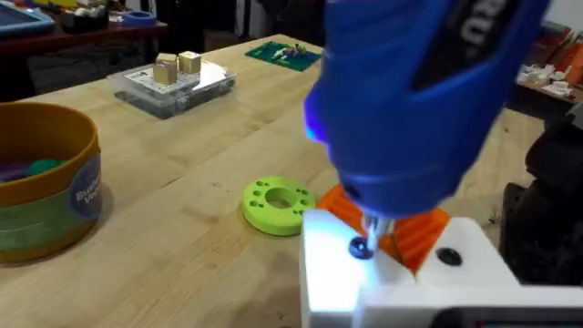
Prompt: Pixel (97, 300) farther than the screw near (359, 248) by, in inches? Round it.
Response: 7

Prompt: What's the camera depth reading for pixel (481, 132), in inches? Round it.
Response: 3

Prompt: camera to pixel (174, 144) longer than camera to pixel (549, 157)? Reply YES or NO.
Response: YES

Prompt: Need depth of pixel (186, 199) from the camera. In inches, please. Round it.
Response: 15

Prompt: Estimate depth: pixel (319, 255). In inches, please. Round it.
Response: 4

